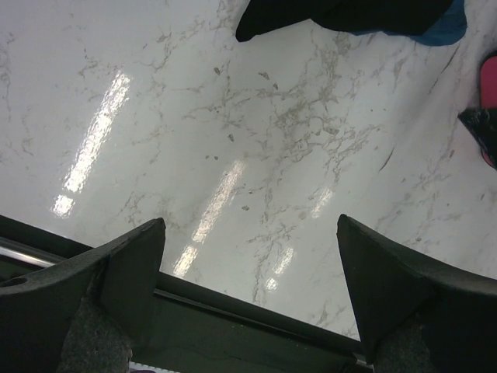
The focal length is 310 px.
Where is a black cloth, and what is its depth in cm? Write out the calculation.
Location: (404, 17)
Opposite edges: (240, 21), (443, 14)
Apparent size = sqrt((443 - 240)^2 + (21 - 14)^2) = 203 px
Real size: about 24.3 cm
Distance from the camera = focal length * real size / apparent size = 310 * 24.3 / 203 = 37.1 cm
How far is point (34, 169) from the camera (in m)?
0.357
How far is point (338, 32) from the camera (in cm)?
40.6
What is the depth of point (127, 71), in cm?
35.3
